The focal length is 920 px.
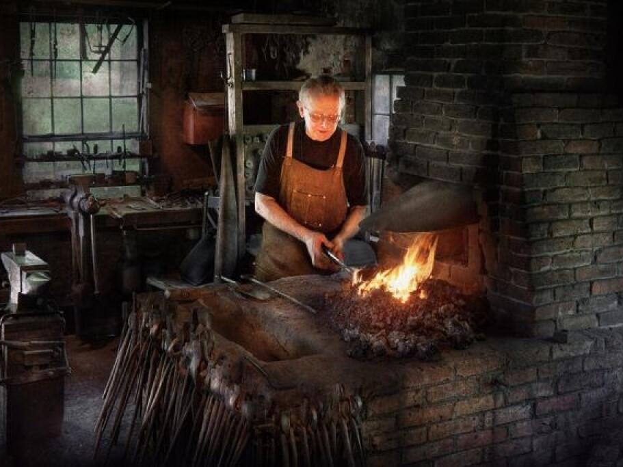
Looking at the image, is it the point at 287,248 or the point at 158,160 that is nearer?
the point at 287,248

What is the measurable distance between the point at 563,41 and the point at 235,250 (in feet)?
12.9

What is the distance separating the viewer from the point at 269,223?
5781mm

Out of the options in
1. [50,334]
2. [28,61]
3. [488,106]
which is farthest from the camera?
[28,61]

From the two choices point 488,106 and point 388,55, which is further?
point 388,55

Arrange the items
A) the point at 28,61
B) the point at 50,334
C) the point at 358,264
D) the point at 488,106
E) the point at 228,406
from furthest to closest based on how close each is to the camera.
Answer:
the point at 28,61 > the point at 358,264 > the point at 50,334 > the point at 488,106 > the point at 228,406

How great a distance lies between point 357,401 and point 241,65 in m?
4.37

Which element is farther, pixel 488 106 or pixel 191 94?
pixel 191 94

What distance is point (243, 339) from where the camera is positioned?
197 inches

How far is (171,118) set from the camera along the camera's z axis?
982 cm

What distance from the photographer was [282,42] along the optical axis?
911 centimetres

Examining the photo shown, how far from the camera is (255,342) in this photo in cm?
497

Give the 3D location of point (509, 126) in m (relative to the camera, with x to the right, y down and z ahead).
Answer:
(0.99, -0.54, 4.58)

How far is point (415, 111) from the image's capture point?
5281 mm

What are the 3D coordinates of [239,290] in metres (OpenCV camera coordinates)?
(-0.41, 0.32, 5.24)

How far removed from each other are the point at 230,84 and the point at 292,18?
2.63 ft

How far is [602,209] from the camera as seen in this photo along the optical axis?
477cm

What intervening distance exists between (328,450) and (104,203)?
5997 millimetres

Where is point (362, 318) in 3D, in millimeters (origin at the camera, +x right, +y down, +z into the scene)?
(252, 426, 4570)

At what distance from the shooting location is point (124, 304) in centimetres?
501

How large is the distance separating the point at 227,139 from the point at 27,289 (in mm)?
2554

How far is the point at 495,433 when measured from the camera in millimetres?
4402

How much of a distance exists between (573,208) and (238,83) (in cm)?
365
